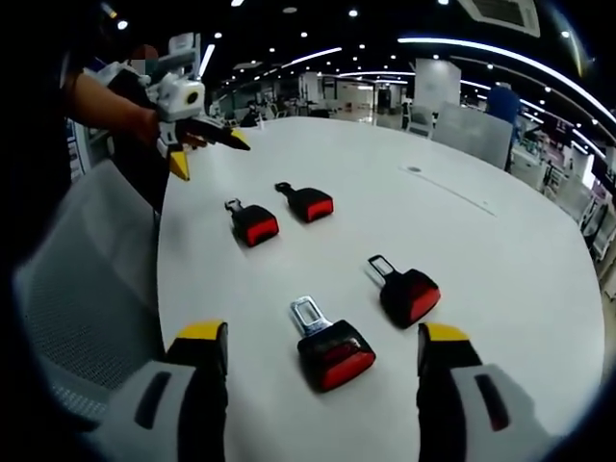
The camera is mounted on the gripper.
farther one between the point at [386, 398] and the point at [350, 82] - the point at [350, 82]
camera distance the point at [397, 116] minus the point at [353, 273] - 172 inches
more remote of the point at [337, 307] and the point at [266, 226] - the point at [266, 226]
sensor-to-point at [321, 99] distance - 200 inches
